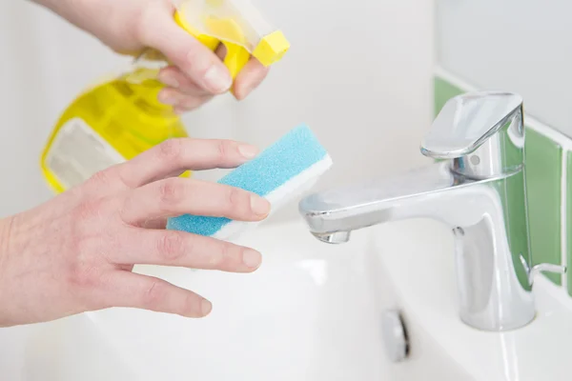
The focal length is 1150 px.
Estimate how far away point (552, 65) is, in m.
0.771
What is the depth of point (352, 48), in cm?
99.4
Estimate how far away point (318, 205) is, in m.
0.703
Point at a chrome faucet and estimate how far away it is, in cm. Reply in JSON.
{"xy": [459, 206], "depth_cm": 71.7}
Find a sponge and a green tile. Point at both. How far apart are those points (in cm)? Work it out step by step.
Sponge: pixel (266, 182), depth: about 67.5 cm
Green tile: pixel (544, 199), depth: about 78.7 cm
Offset across the image: about 18.9 cm
Depth offset = 78.7 - 67.5 = 11.2 cm
Distance = sqrt(offset across the image^2 + depth offset^2) = sqrt(18.9^2 + 11.2^2) = 22.0 cm
